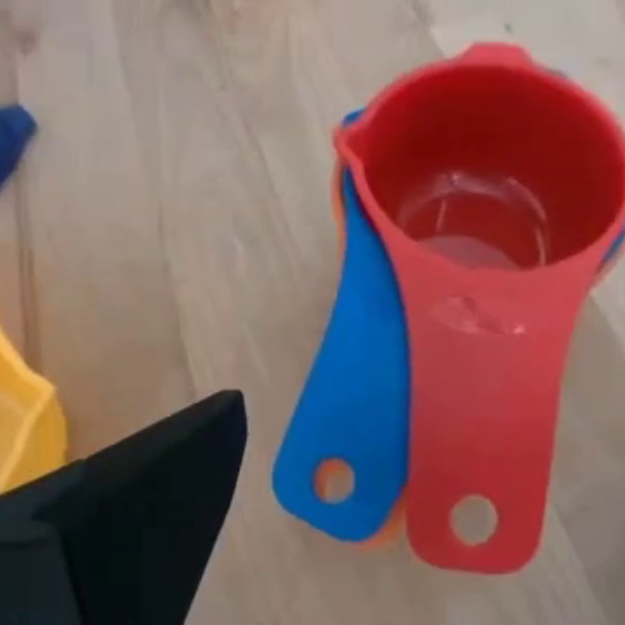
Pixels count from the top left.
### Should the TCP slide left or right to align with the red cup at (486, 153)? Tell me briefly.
Right, judging by the image.

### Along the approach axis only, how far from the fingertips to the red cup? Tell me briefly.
Something like 8.6 centimetres.

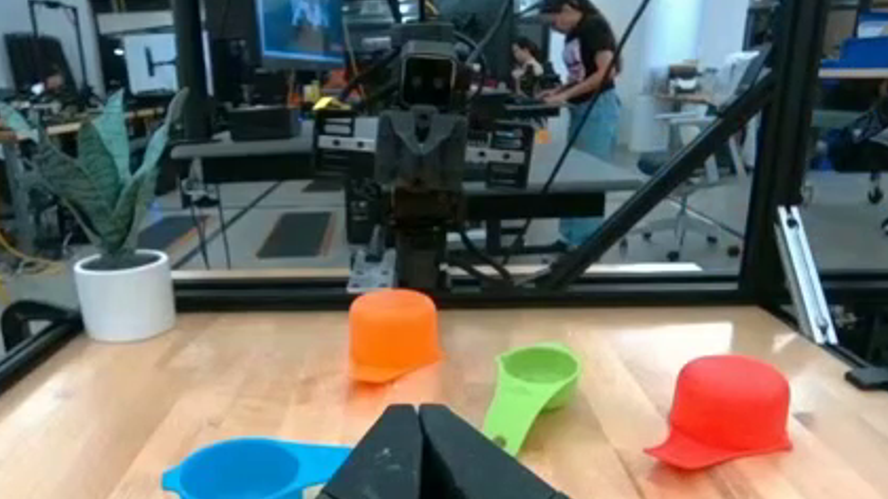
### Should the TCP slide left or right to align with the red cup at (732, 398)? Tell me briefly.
Right, judging by the image.

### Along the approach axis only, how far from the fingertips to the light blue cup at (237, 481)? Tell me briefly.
Something like 25.8 centimetres.

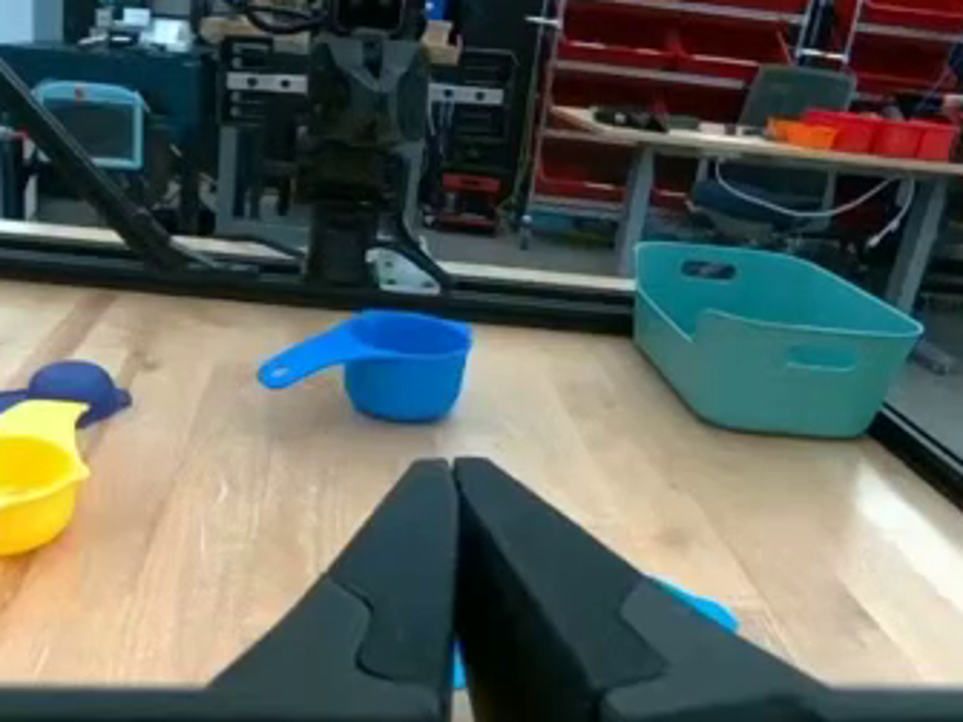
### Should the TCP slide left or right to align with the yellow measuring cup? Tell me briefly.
Left, judging by the image.

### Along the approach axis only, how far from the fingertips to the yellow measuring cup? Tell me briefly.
Something like 23.5 centimetres.

